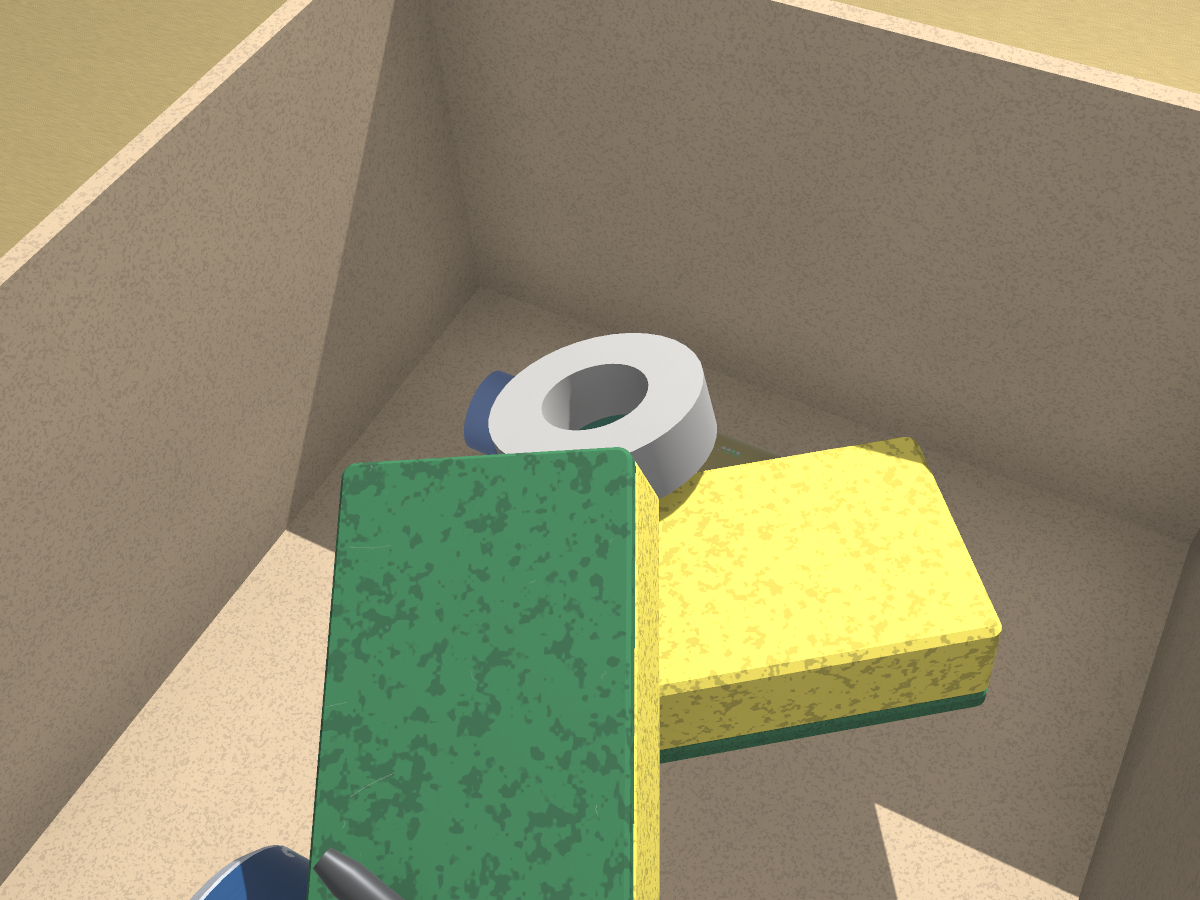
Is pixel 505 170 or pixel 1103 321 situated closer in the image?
pixel 1103 321

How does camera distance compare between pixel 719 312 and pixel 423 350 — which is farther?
pixel 423 350

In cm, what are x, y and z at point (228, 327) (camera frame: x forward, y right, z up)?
(39.1, -11.3, 3.7)

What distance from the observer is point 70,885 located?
388 millimetres

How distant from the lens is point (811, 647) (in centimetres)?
32.7

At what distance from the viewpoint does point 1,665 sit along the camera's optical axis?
354 millimetres

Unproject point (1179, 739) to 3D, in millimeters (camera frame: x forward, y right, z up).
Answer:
(310, 140, -70)

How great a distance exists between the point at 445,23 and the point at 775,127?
120 mm

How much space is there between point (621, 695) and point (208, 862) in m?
0.179

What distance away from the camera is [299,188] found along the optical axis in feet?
1.306

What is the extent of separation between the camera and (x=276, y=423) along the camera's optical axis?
1.421ft

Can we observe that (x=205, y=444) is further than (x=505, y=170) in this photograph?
No

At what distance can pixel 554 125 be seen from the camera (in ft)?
1.444

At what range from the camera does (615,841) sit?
272 millimetres

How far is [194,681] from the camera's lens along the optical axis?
0.428 meters

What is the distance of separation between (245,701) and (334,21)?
0.218m

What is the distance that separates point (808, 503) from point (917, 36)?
13.0cm
